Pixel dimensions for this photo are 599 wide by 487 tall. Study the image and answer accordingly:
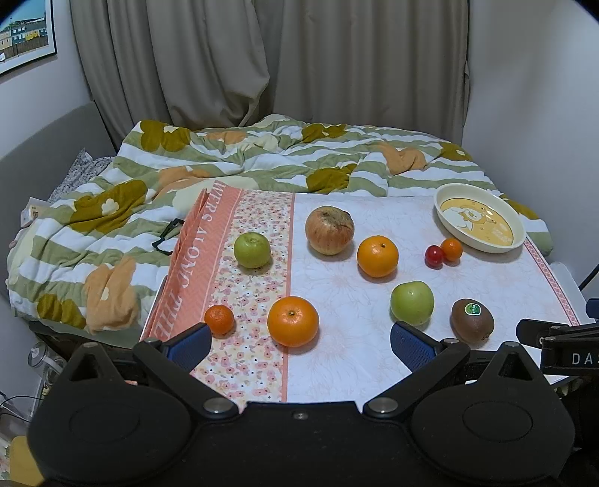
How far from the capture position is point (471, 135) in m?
1.196

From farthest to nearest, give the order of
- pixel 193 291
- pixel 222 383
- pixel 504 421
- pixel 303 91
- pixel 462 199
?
1. pixel 303 91
2. pixel 462 199
3. pixel 193 291
4. pixel 222 383
5. pixel 504 421

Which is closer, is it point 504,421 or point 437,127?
point 504,421

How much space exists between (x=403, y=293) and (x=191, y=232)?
345 mm

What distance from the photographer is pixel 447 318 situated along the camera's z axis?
1.076 ft

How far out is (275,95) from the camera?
4.315ft

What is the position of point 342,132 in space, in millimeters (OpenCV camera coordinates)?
(202, -611, 1218)

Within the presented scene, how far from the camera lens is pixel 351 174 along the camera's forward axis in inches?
35.31

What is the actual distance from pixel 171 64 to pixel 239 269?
4.398ft

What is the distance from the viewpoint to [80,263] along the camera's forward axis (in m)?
0.687

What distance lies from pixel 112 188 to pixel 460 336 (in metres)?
1.143

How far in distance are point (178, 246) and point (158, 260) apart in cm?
35.1

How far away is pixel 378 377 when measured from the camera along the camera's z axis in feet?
0.923

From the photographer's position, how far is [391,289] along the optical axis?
367 mm

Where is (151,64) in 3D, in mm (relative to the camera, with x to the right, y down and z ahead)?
(-795, -1056, 1060)

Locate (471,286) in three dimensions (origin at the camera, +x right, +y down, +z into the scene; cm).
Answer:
(25.7, 3.7, 36.1)

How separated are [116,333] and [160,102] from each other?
1.263m

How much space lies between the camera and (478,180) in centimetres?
90.5

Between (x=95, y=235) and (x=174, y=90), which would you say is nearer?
(x=95, y=235)

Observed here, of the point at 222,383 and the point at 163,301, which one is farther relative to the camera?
the point at 163,301

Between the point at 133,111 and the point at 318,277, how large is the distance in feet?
5.175

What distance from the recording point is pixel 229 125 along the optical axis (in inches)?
54.24

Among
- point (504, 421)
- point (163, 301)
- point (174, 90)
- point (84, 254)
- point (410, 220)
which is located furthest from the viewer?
point (174, 90)
